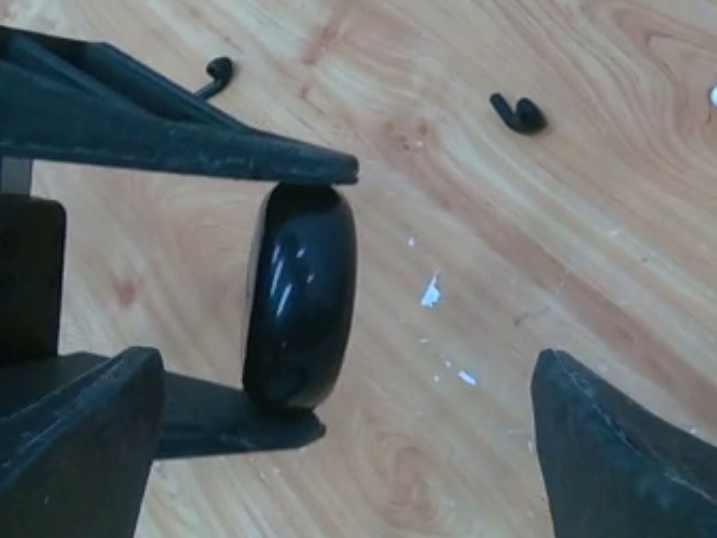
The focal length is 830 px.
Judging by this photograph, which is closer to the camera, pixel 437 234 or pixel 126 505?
pixel 126 505

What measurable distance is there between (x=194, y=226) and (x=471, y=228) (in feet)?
0.507

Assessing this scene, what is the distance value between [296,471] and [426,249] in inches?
4.38

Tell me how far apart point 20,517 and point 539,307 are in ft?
0.868

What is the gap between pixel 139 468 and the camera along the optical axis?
141mm

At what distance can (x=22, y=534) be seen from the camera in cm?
9.5

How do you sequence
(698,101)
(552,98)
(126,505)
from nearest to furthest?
(126,505), (698,101), (552,98)

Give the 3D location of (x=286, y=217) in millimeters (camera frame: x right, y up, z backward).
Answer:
(-14, 10, -159)

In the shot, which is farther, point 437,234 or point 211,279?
point 211,279

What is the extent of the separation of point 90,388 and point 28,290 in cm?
8.7

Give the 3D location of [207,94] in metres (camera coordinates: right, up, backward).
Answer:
(-0.085, 0.098, -0.468)

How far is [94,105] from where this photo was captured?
0.149m

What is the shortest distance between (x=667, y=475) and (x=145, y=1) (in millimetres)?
513

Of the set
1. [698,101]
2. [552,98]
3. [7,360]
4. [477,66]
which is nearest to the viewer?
[7,360]

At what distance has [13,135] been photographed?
14.4 cm

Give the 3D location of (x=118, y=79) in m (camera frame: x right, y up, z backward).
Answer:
(-0.054, 0.043, -0.188)

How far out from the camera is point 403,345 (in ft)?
1.166

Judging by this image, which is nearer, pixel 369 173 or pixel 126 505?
pixel 126 505

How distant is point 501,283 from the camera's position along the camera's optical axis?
13.61 inches

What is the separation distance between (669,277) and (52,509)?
265 millimetres

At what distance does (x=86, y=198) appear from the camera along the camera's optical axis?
0.484 metres

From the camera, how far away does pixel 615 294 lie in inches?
12.69

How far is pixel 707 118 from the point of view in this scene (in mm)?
332
